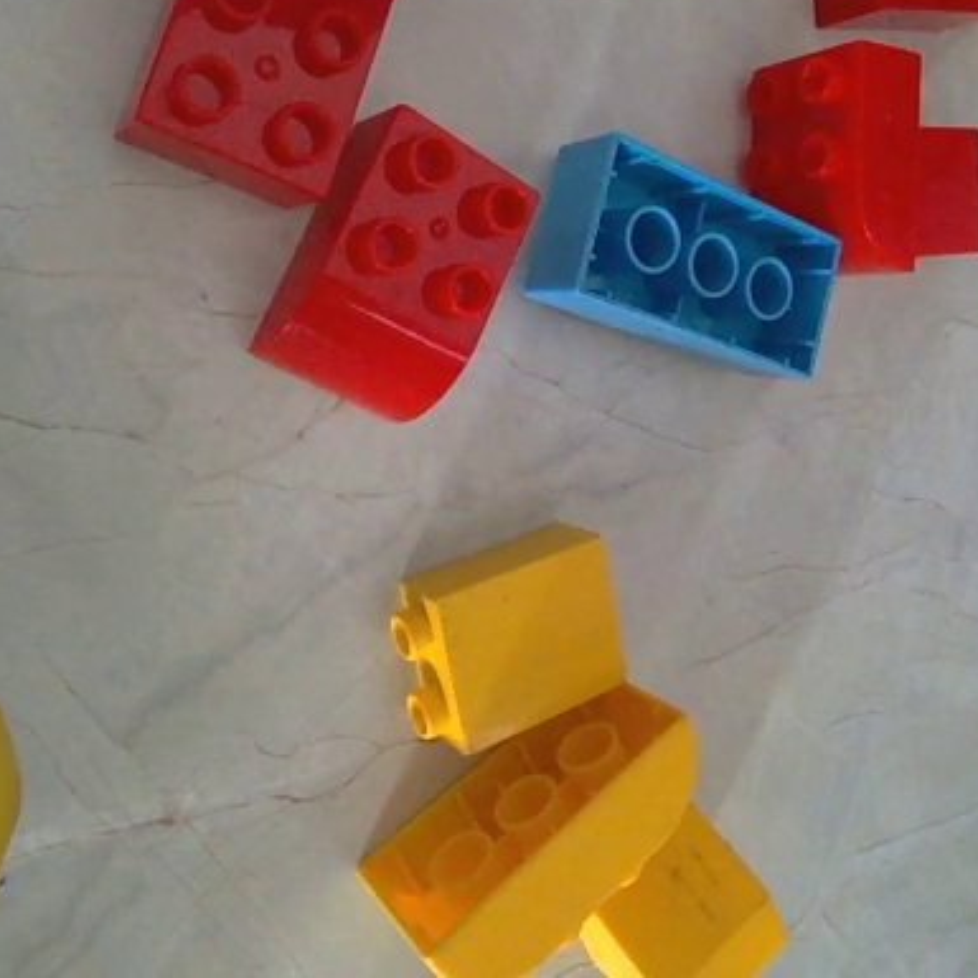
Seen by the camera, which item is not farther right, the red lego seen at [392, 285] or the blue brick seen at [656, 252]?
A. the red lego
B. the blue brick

A

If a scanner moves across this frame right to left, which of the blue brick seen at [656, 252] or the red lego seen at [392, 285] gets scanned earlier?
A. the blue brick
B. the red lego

A

